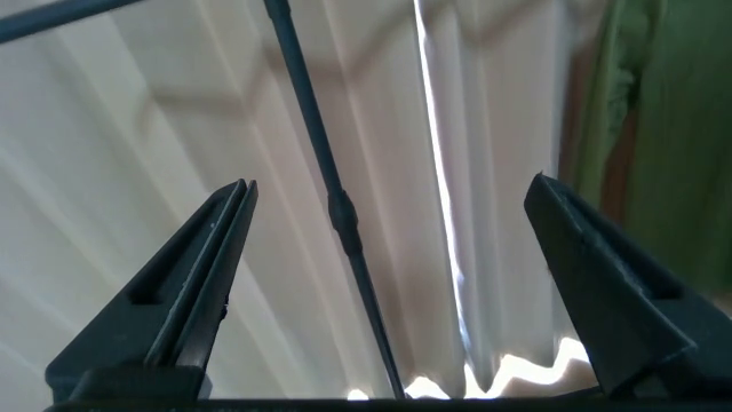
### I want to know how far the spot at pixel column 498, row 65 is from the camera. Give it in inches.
Close to 22.7 inches.

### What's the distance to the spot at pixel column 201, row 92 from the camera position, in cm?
About 53.0 centimeters from the camera.

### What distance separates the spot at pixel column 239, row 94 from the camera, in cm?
That's 55.5 centimeters.

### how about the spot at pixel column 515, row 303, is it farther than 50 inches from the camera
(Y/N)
N.

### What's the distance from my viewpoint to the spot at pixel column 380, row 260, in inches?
The spot at pixel column 380, row 260 sits about 30.4 inches away.

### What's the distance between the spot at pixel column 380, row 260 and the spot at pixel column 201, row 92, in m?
My estimate is 0.449 meters.

